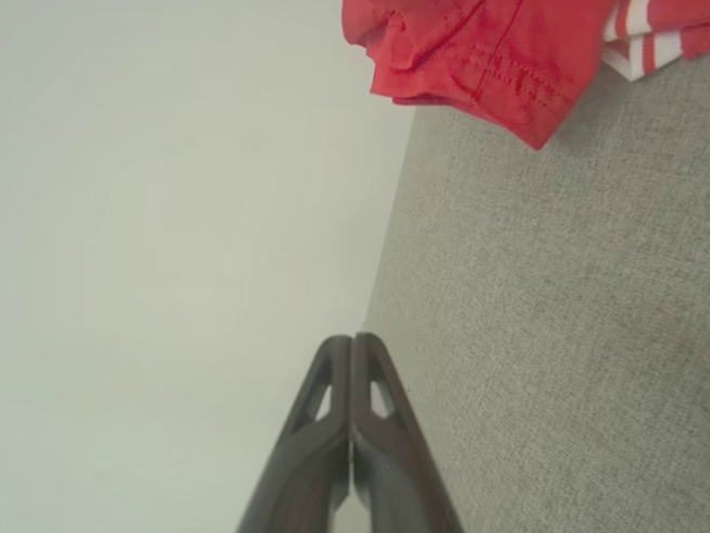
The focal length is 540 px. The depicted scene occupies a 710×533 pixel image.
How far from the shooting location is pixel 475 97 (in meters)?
0.15

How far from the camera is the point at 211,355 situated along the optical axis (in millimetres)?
587

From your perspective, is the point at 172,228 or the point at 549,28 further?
the point at 172,228

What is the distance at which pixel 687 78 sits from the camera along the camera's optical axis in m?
0.14

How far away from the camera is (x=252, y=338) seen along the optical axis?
58.8 cm

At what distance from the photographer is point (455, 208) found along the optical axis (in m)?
0.25

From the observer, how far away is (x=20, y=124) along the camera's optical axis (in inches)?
18.58

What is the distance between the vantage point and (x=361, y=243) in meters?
0.57

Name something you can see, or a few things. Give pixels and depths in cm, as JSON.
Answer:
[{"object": "garment", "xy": [536, 3], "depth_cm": 14.0}]

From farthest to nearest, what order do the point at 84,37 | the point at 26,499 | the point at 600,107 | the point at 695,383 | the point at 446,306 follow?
the point at 26,499 > the point at 84,37 > the point at 446,306 > the point at 600,107 > the point at 695,383

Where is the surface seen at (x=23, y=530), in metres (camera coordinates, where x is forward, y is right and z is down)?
(0.630, -0.400, 0.318)

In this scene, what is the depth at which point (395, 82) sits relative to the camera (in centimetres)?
16.7

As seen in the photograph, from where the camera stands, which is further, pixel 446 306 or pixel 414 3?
pixel 446 306

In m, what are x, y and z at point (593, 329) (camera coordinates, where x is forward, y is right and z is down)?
(0.155, 0.070, 0.019)

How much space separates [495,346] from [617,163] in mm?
78

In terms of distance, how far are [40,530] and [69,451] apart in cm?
12.6

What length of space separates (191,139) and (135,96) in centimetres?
5.8
